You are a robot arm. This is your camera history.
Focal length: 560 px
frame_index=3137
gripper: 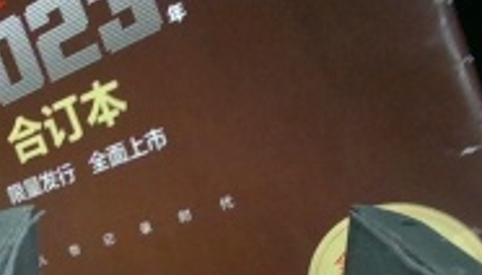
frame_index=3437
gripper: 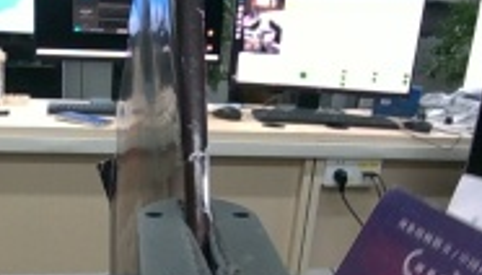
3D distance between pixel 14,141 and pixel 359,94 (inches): 45.7
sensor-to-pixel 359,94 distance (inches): 78.6
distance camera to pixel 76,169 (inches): 55.2
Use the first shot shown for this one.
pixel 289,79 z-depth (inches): 6.2
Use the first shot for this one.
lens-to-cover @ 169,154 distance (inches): 6.5
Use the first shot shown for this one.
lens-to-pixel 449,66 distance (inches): 5.9
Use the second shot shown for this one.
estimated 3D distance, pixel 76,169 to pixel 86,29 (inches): 22.4
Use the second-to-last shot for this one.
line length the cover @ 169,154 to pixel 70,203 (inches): 1.5
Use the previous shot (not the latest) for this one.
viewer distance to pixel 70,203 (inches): 6.9
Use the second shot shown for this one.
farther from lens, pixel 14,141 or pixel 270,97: pixel 270,97
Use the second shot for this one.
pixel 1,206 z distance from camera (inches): 53.9
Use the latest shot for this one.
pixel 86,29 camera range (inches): 70.1
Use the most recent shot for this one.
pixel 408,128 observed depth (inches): 72.6
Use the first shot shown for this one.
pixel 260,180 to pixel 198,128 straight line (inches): 0.9
